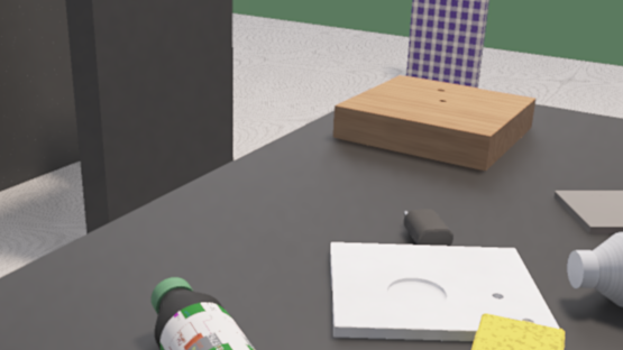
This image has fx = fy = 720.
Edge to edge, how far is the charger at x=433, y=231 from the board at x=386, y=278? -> 0.4 centimetres
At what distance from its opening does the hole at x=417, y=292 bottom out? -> 0.4 centimetres
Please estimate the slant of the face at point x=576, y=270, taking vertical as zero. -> 0 deg
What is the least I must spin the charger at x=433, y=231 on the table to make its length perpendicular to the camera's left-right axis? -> 12 deg
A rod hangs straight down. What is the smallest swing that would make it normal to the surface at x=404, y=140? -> 90 deg
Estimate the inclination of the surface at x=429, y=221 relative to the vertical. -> 89 deg
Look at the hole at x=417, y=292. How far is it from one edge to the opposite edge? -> 4.8 centimetres
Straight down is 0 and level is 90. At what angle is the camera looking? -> 68 deg
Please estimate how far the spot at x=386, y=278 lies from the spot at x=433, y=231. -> 8.5 centimetres
